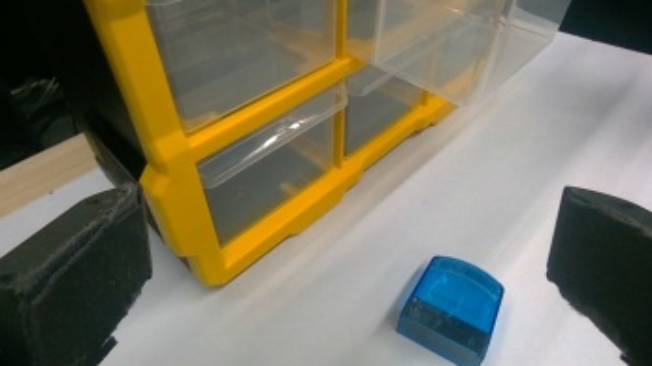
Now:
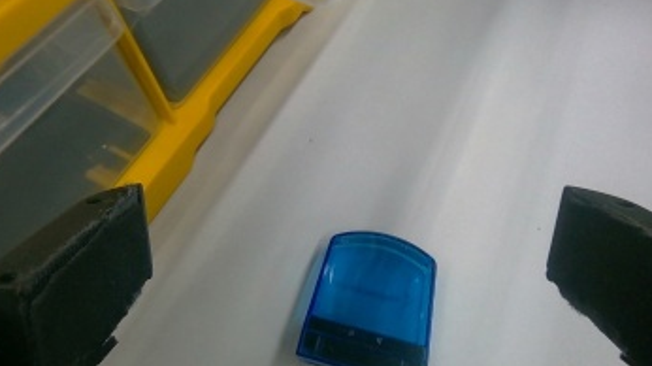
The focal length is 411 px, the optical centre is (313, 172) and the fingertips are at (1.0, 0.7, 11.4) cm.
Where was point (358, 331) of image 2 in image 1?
[444, 312]
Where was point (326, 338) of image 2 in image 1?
[421, 311]
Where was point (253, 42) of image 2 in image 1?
[397, 133]
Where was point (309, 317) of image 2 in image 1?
[409, 300]
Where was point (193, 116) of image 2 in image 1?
[352, 167]
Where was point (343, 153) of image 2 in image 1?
[447, 215]
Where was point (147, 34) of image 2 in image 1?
[348, 111]
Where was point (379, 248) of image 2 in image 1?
[464, 274]
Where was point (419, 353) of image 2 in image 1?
[484, 336]
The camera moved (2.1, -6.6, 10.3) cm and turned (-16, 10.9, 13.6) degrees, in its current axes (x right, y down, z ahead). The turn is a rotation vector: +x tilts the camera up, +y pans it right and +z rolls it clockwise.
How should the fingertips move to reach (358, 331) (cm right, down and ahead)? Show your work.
In image 1: (444, 312)
Lens distortion: small
With the camera's turn undone = (444, 312) rotated by (16, -10.9, -13.6) degrees = (372, 167)
Shift in y = 167 - 331 = -164 px
Pixels from centre = 167 - 172 = -5 px
Depth = (focal length * move down - pixels from centre * move ahead) / shift = (411 * (-6.6) - (-5) * 10.3) / (-164) = (-2712.6 - (-51.5)) / (-164) = -2661.1 / (-164) = 16.2 cm
Right of the camera = (x - centre x) * depth / focal length = (358 - 313) * 16.2 / 411 = 1.8 cm
Down from the camera = (y - centre y) * depth / focal length = (331 - 172) * 16.2 / 411 = 6.3 cm
Offset = (right, down, depth) - fingertips = (1.8, 6.3, 16.2) - (1.0, 0.7, 11.4) = (0.8, 5.6, 4.8) cm
Would closing now pinch that exact spot? no
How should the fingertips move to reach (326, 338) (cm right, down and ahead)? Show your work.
In image 1: (421, 311)
Lens distortion: small
With the camera's turn undone = (421, 311) rotated by (16, -10.9, -13.6) degrees = (352, 172)
Shift in y = 172 - 338 = -166 px
Pixels from centre = 172 - 172 = 0 px
Depth = (focal length * move down - pixels from centre * move ahead) / shift = (411 * (-6.6) - 0 * 10.3) / (-166) = (-2712.6 - 0) / (-166) = -2712.6 / (-166) = 16.3 cm
Right of the camera = (x - centre x) * depth / focal length = (326 - 313) * 16.3 / 411 = 0.5 cm
Down from the camera = (y - centre y) * depth / focal length = (338 - 172) * 16.3 / 411 = 6.6 cm
Offset = (right, down, depth) - fingertips = (0.5, 6.6, 16.3) - (1.0, 0.7, 11.4) = (-0.5, 5.9, 4.9) cm
Would closing now pinch that exact spot? no
